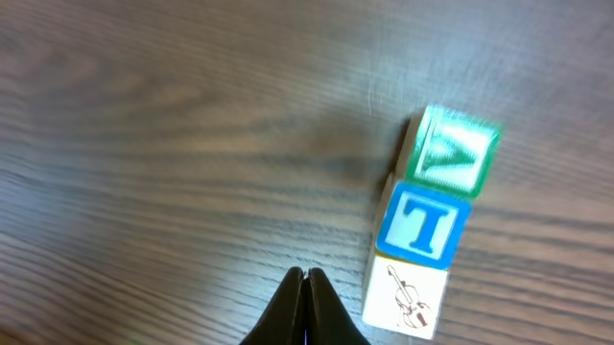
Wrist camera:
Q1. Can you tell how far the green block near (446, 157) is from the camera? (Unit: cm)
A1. around 11.8cm

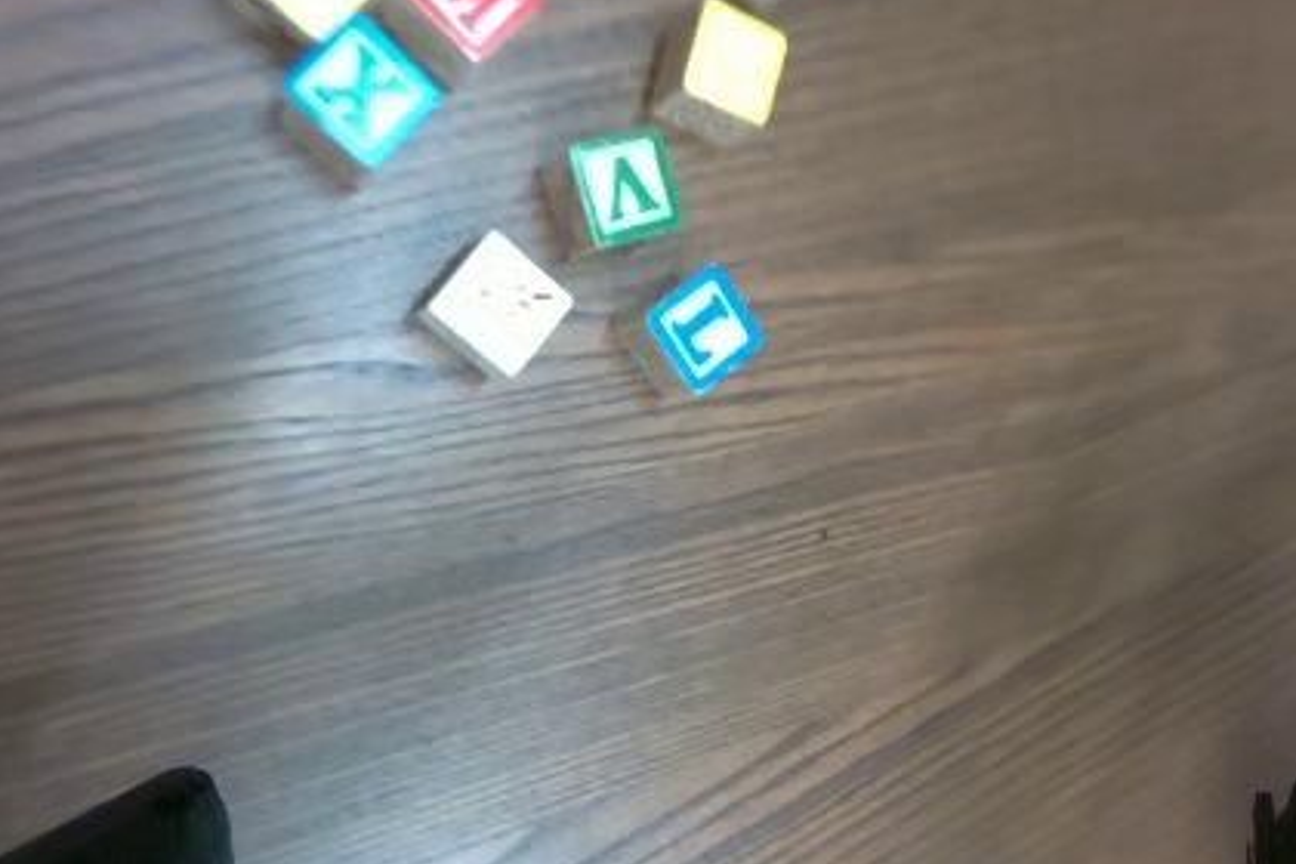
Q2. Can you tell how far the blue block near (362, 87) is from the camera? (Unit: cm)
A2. around 26.3cm

